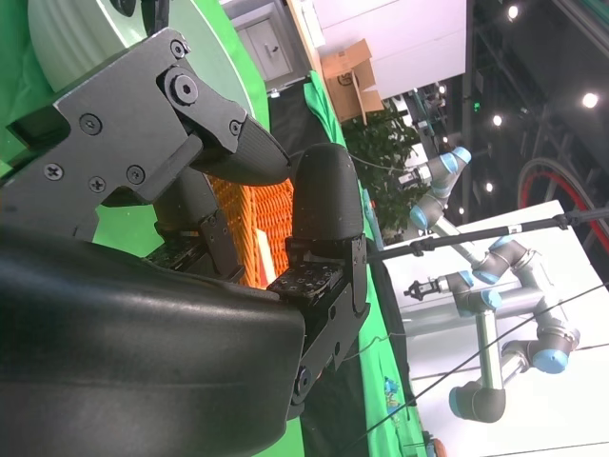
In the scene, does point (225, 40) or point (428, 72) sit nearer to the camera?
point (225, 40)

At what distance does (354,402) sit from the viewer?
2.748 ft

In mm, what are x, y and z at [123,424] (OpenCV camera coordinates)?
(-35, 37, 68)

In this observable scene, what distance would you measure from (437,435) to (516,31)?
5.088 meters

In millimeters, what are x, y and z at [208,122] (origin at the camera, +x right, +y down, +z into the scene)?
(-29, -31, 108)

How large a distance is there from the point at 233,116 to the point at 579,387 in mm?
2201

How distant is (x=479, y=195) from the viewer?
604.5 cm

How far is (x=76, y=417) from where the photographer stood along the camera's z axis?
63 millimetres

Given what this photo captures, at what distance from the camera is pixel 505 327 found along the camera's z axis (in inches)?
66.85

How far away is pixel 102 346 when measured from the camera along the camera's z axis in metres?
0.065

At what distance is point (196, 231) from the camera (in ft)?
0.518

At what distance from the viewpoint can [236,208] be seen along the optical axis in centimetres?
37.1

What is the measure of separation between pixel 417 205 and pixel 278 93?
84.0cm

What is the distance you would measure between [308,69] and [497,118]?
466.1 centimetres

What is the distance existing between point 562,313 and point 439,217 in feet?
2.199

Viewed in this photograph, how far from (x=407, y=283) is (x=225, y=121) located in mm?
2232

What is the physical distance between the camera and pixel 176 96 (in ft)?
0.322

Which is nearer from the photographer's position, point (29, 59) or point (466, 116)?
point (29, 59)

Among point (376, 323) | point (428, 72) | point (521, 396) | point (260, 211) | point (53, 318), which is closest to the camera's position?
point (53, 318)

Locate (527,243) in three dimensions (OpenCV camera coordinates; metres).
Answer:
(1.221, 0.089, 2.053)

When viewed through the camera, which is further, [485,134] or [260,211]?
[485,134]

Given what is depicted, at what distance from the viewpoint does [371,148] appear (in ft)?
16.538

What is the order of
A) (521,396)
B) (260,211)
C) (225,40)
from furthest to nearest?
(521,396) > (225,40) > (260,211)
